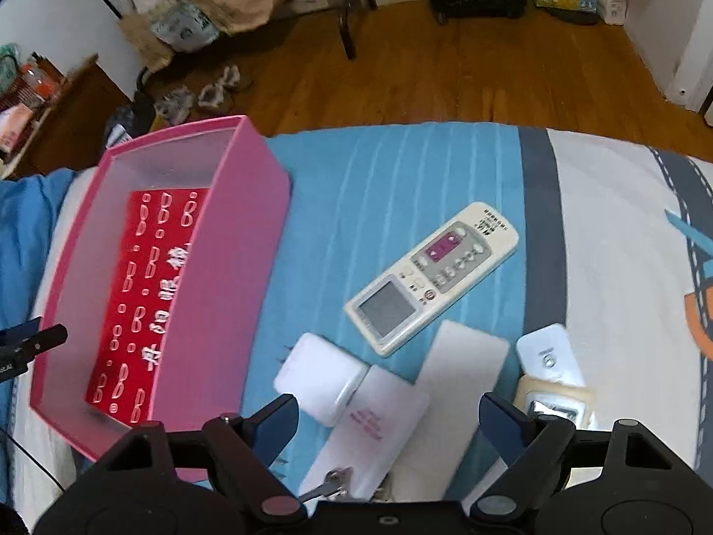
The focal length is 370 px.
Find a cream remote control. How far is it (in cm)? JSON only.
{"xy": [446, 266], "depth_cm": 26.0}
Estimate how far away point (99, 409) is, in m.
0.27
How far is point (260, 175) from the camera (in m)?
0.27
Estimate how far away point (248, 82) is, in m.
1.09
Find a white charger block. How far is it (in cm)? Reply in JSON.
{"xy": [317, 372], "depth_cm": 24.6}
